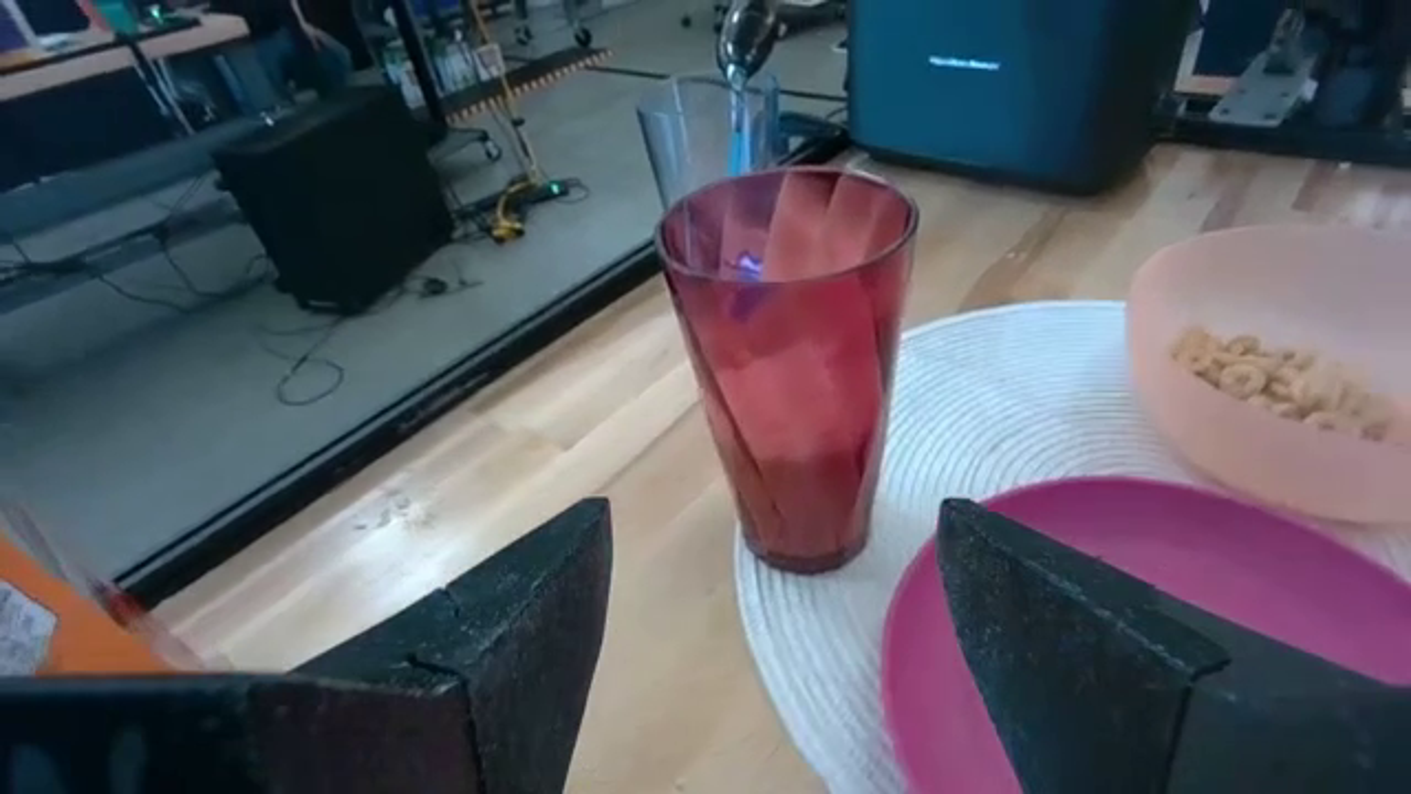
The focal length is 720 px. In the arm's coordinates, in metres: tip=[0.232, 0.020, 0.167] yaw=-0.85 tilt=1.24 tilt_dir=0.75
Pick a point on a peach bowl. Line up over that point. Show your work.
Peach bowl: at (1301, 285)
Where the gripper would land: below the picture
Gap right in the picture ≈ 0.288 m
Gap up in the picture ≈ 0.252 m
Picture right, in the arm's axes = (cos(yaw), sin(yaw)) = (cos(-0.85), sin(-0.85)) = (0.660, -0.751)
Picture up, in the arm's axes = (-sin(yaw), cos(yaw)) = (0.751, 0.660)
Move = gap right * picture right + gap up * picture up = 0.288 * (0.660, -0.751) + 0.252 * (0.751, 0.660) = (0.379, -0.050) m
New position = tip + move = (0.232, 0.020) + (0.379, -0.050) = (0.611, -0.030) m
Distance to move = sqrt(0.379^2 + (-0.050)^2) = 0.382 m
Lined up already (within 0.02 m)? 0.382 >= 0.02, so no
